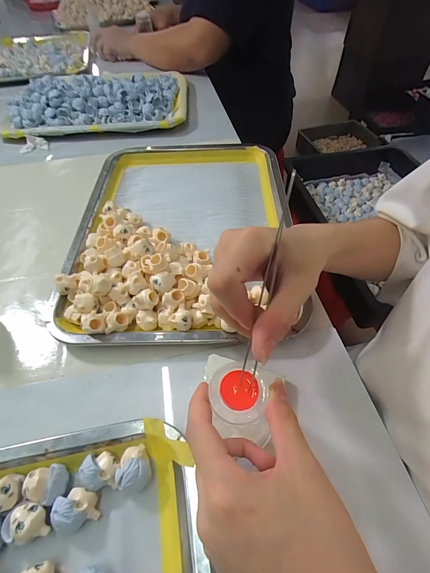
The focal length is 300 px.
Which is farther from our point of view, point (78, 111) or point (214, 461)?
point (78, 111)

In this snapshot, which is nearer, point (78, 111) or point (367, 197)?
point (78, 111)

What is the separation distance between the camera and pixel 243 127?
964 millimetres

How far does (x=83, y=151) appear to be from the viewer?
0.572 meters

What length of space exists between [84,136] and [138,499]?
60.7 cm

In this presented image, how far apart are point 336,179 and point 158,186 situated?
0.508 m

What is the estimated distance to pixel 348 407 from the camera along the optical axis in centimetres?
24.8

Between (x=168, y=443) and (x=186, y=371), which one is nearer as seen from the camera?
(x=168, y=443)

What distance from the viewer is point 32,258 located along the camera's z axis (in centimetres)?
38.3

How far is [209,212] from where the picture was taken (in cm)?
40.2

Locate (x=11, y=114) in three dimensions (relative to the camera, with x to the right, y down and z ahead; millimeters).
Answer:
(-415, -351, 608)

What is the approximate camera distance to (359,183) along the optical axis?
750 millimetres

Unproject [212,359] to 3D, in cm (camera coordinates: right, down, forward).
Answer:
(-0.3, 6.7, 27.3)

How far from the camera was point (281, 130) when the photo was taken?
1008 mm

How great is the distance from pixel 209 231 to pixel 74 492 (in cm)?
29.1

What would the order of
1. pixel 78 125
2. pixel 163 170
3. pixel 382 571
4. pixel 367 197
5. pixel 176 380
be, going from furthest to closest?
pixel 367 197
pixel 78 125
pixel 163 170
pixel 176 380
pixel 382 571

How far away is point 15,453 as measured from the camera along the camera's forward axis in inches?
8.73

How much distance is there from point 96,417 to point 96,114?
0.571 meters

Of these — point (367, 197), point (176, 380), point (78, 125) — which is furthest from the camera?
point (367, 197)

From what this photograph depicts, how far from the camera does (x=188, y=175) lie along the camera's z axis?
46.5cm

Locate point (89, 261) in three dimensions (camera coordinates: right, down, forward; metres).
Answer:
(-0.128, -0.026, 0.305)

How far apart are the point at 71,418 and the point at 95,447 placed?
4.6 cm

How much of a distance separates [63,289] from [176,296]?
119 millimetres
